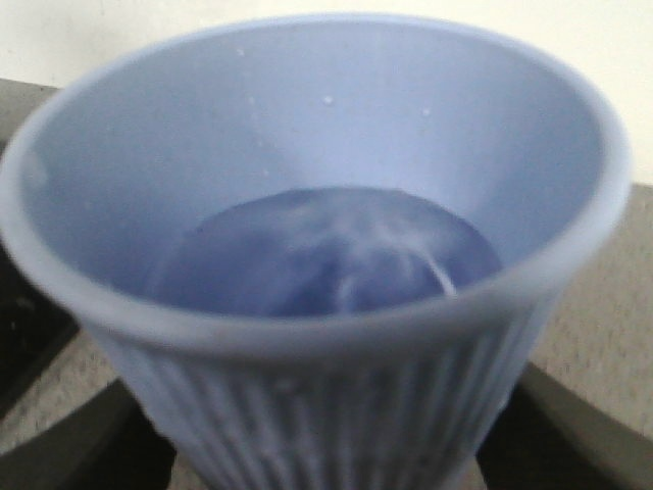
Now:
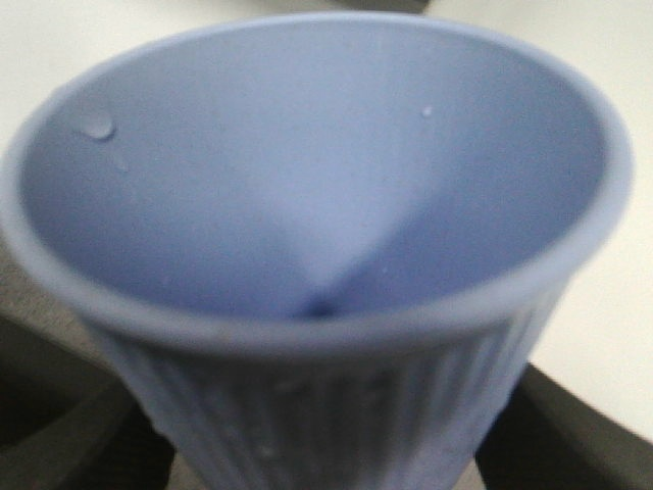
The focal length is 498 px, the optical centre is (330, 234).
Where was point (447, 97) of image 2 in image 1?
moved
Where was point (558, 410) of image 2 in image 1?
on the gripper
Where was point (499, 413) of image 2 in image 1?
on the gripper
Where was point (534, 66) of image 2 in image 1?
moved
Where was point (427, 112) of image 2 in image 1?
moved
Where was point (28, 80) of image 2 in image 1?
out of view
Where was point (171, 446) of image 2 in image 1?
on the gripper
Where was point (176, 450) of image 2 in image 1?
on the gripper
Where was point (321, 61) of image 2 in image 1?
moved
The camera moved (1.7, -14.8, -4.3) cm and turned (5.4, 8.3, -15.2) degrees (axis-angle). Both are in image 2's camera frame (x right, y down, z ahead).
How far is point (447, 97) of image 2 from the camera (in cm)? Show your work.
Same point in image 1: it moved, so can't triangulate
Depth ~ 9.8 cm
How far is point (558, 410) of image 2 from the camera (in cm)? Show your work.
Same point in image 1: it moves with the camera, so can't triangulate
Depth ~ 7.8 cm
